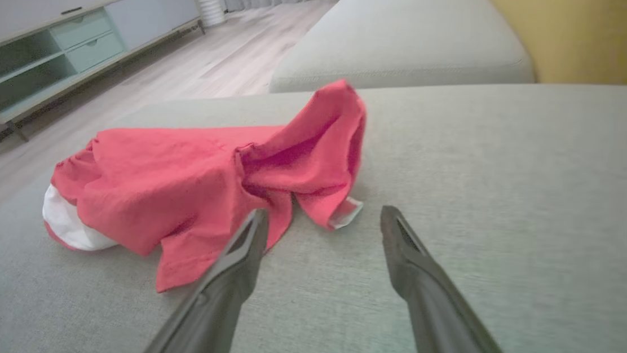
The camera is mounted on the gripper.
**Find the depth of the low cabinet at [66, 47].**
180.1cm.

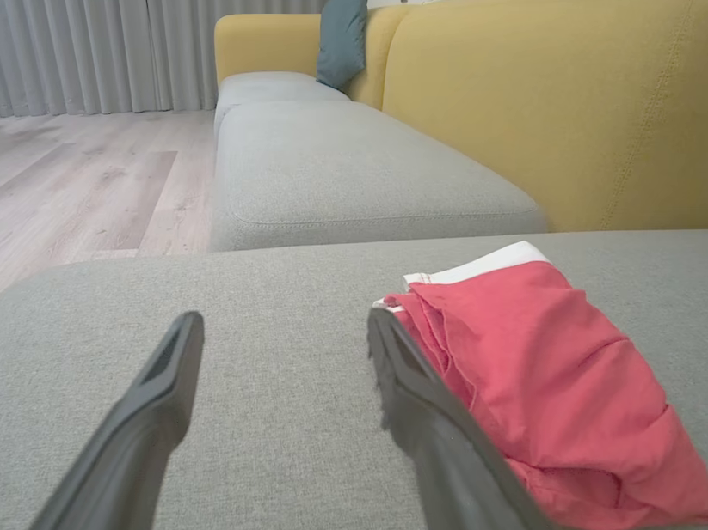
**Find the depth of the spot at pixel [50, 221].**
135.1cm.

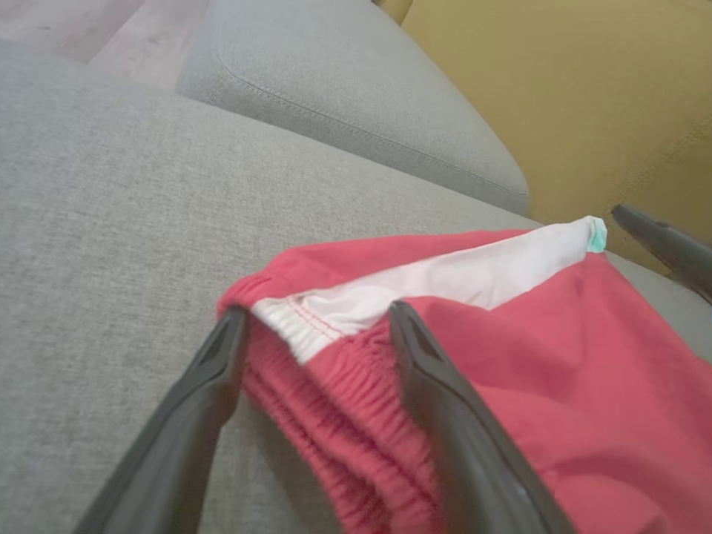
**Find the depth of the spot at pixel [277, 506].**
9.6cm.

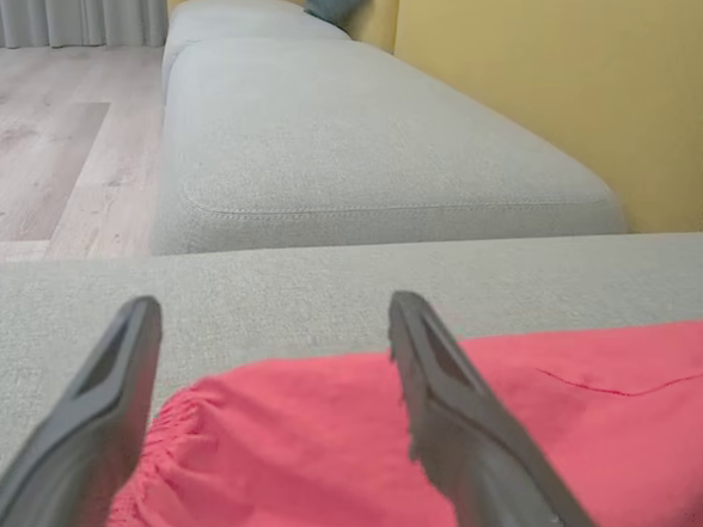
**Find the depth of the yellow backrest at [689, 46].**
70.8cm.

